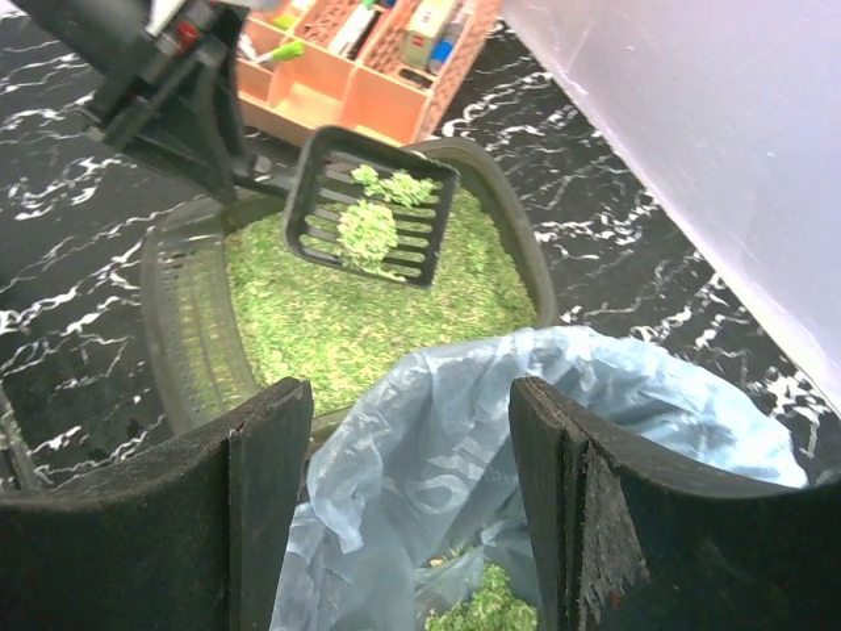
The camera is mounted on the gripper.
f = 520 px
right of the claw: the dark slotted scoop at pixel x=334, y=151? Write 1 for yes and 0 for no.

0

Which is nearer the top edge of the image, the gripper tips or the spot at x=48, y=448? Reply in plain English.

The gripper tips are closer to the top edge than the spot at x=48, y=448.

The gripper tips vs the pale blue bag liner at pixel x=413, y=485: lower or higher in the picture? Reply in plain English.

In the picture, the gripper tips appear higher than the pale blue bag liner at pixel x=413, y=485.

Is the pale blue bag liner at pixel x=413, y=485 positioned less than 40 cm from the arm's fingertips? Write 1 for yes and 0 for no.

1

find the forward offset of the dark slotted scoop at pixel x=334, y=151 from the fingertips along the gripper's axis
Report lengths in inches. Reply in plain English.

The forward offset of the dark slotted scoop at pixel x=334, y=151 from the gripper's fingertips along the gripper's axis is 10.1 in.

